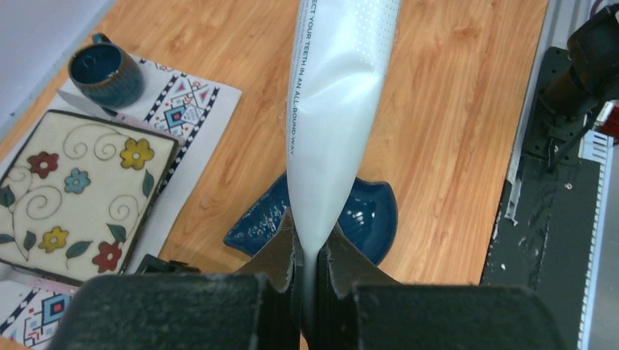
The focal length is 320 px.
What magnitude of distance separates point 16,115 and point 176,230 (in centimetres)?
34.8

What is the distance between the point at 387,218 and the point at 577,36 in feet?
1.03

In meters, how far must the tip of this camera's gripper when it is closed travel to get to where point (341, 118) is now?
0.07

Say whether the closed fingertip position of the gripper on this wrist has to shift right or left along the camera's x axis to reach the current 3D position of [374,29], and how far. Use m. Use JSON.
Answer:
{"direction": "right", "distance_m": 0.019}

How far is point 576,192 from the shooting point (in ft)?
1.39

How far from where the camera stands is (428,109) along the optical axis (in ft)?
1.56

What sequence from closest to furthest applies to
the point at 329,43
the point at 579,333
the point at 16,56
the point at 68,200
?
the point at 329,43 < the point at 579,333 < the point at 68,200 < the point at 16,56

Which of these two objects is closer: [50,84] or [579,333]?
[579,333]

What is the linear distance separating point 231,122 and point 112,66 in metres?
0.19

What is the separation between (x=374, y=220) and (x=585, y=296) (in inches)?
10.72

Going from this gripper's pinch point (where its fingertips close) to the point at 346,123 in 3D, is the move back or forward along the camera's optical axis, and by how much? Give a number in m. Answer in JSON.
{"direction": "back", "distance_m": 0.054}

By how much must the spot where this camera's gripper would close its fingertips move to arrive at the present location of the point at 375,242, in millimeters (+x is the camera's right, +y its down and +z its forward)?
(75, 61, 234)

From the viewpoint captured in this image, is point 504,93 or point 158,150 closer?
point 158,150

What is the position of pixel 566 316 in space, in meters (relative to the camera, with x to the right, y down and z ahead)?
(0.301, 0.167, 0.375)

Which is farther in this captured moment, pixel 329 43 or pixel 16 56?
pixel 16 56

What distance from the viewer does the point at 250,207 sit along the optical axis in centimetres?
40.1

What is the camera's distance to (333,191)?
9.8cm

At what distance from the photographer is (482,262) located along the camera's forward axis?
1.317 feet

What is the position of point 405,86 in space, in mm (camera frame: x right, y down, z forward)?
(140, -142, 490)

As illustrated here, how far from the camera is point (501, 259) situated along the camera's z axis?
1.315ft

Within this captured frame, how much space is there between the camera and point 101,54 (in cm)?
45.1

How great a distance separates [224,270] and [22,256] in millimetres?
251

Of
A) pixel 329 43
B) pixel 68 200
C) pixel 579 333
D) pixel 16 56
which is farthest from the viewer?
pixel 16 56

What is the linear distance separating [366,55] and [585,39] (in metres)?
0.42

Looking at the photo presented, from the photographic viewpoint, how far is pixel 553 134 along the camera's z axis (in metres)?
0.44

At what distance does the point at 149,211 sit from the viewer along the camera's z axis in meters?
0.42

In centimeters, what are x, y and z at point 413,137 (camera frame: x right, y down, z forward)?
(14.4, -5.9, 46.1)
